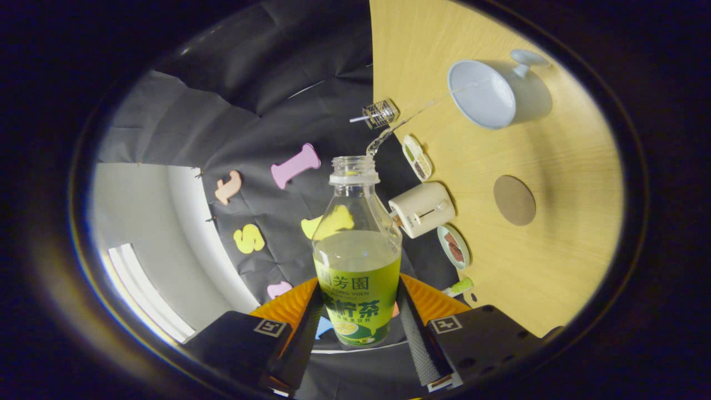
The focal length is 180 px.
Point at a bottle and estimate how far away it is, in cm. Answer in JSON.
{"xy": [356, 243], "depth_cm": 9.4}
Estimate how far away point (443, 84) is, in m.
0.240
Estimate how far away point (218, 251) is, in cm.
105.7
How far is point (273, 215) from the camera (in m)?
0.918
